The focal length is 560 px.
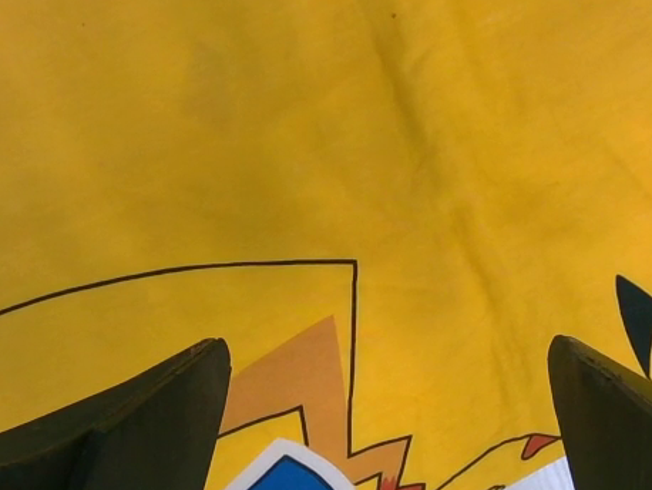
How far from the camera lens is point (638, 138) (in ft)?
0.756

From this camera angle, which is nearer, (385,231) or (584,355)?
(584,355)

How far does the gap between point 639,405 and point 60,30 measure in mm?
195

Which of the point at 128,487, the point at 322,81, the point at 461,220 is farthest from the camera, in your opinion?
the point at 461,220

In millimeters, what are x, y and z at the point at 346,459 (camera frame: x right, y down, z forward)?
(9, 98, 248)

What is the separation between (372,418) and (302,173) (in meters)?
0.113

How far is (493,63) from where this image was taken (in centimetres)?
21.3

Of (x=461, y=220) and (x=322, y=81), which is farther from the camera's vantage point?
(x=461, y=220)

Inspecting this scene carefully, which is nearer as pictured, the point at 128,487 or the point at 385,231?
the point at 128,487

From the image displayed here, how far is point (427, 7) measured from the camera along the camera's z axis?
0.204 metres

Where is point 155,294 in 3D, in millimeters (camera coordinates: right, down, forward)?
(-63, 19, 214)

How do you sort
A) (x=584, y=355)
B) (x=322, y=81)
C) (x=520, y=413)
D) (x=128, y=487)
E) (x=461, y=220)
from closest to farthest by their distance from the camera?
1. (x=128, y=487)
2. (x=584, y=355)
3. (x=322, y=81)
4. (x=461, y=220)
5. (x=520, y=413)

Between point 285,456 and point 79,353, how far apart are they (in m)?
0.095

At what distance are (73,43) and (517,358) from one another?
0.214m

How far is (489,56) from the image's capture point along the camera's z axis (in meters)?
0.212

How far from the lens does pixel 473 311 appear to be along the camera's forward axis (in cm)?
23.8

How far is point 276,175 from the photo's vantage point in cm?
21.1

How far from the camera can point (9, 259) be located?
8.00 inches

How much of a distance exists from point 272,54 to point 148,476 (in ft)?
0.479

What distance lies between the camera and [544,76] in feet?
0.712

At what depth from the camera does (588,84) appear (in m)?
0.221

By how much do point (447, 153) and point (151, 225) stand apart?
115 mm

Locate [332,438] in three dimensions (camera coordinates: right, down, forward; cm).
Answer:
(0.3, 8.6, 24.3)
